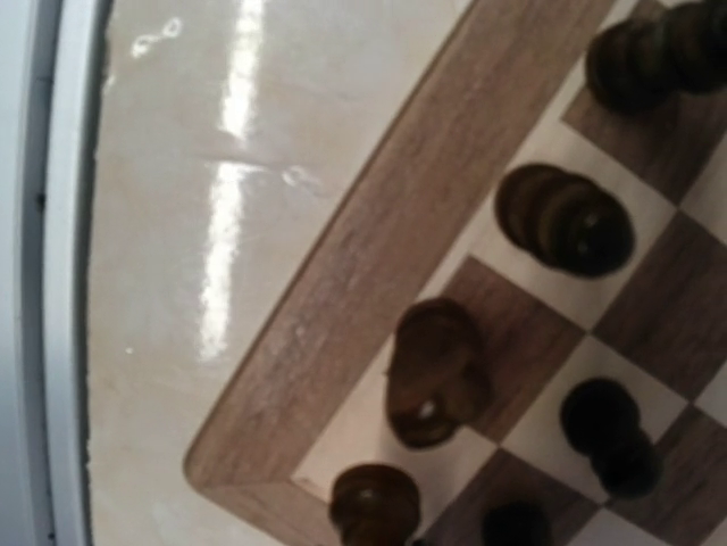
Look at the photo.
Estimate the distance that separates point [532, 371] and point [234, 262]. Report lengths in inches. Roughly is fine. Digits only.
3

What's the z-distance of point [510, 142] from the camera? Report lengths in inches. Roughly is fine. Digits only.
4

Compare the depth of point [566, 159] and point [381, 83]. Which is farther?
point [381, 83]

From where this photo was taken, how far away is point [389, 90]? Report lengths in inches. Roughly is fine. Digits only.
5

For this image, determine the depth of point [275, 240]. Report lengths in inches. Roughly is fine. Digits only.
5

